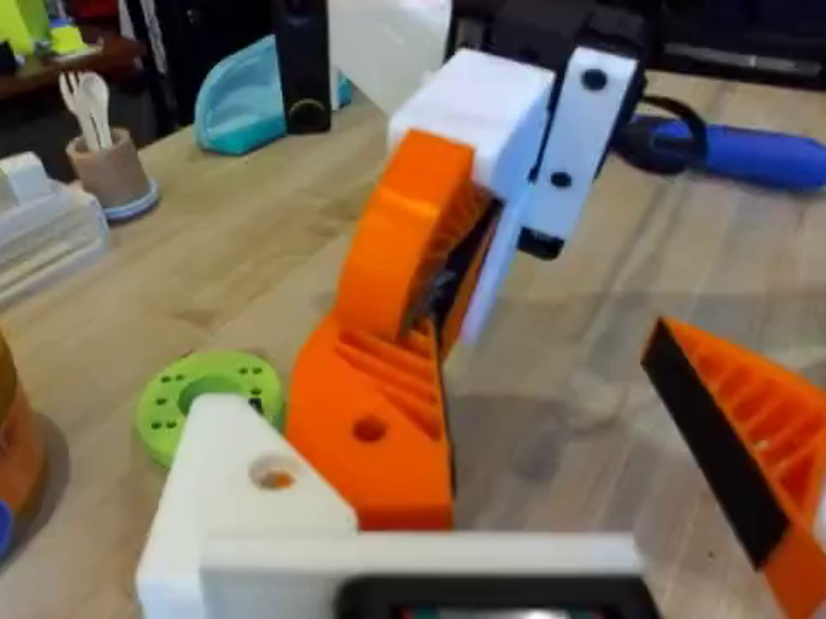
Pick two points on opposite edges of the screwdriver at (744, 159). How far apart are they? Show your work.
Actual size ≈ 4.4 cm
Edge pixels: (742, 178), (749, 129)
Size in pixels = √((749 - 742)² + (178 - 129)²) = 49 px
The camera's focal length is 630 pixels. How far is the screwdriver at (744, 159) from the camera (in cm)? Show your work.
Depth = focal length × actual size / size in pixels = 630 × 4.4 / 49 = 56.6 cm
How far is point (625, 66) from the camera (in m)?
0.19
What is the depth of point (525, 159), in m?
0.20
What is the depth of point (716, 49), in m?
1.56
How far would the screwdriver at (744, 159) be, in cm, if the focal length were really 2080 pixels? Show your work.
Depth = focal length × actual size / size in pixels = 2080 × 4.4 / 49 = 186.8 cm
